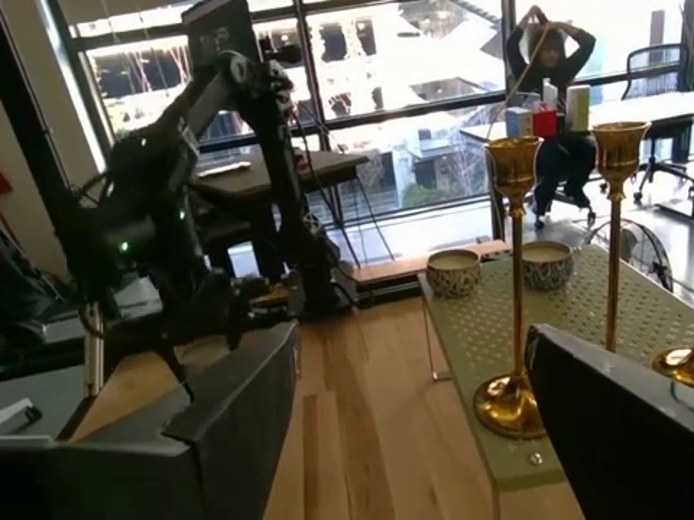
State how much farther from the camera point (x=430, y=124) is than point (x=19, y=122). -> 2.99 m
State how much farther from the camera point (x=333, y=116) is than point (x=580, y=291). -> 3.18 m
State how much farther from the camera point (x=583, y=96) is than point (x=324, y=165). -> 0.78 m
Tell me how far into the scene point (x=36, y=124) sits, measured from the camera. -> 0.69 m
